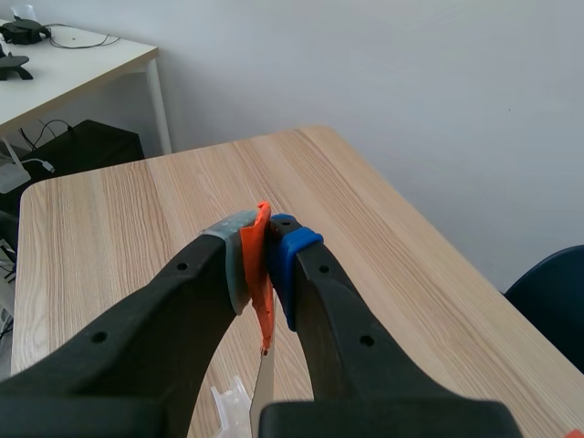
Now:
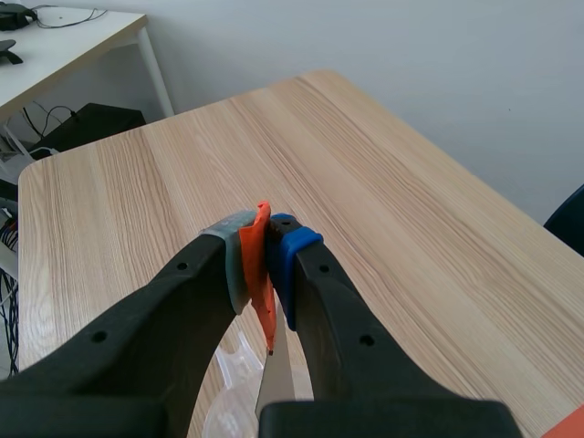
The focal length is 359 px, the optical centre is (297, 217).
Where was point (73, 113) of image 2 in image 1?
[70, 128]
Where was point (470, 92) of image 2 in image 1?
[449, 158]
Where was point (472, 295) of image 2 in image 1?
[440, 354]
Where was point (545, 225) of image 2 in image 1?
[506, 295]
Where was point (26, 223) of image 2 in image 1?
[26, 243]
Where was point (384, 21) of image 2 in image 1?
[379, 87]
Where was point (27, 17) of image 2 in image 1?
[41, 34]
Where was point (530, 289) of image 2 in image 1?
[490, 353]
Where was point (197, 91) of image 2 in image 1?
[196, 123]
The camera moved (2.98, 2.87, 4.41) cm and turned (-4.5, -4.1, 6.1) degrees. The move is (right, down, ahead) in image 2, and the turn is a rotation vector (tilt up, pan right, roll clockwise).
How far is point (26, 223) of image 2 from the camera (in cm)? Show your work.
Same point in image 1: (26, 243)
Lens distortion: too large to triangulate
Estimated depth ≈ 49.8 cm
